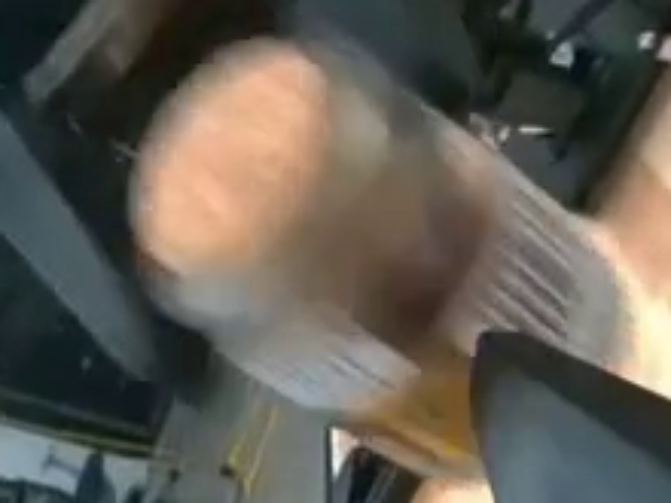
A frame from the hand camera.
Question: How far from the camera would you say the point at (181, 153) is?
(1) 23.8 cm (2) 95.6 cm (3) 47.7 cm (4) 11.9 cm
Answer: (4) 11.9 cm

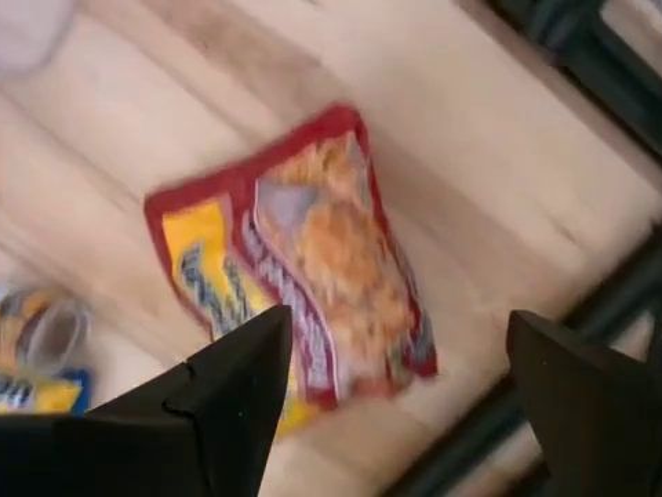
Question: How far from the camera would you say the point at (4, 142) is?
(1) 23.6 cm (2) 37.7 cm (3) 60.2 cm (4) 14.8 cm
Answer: (1) 23.6 cm

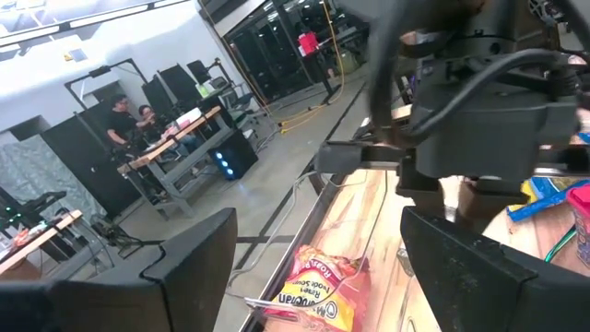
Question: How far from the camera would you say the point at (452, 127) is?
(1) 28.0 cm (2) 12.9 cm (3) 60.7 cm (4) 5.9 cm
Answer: (2) 12.9 cm

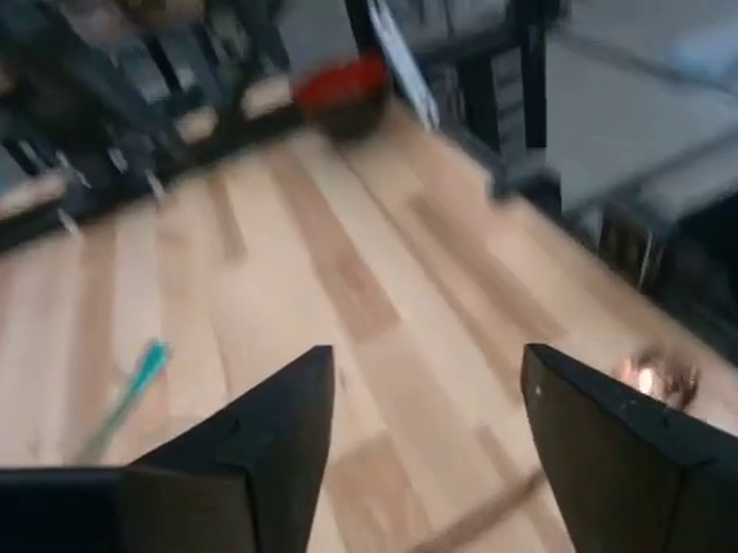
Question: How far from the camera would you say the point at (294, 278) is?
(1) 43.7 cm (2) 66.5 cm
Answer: (1) 43.7 cm

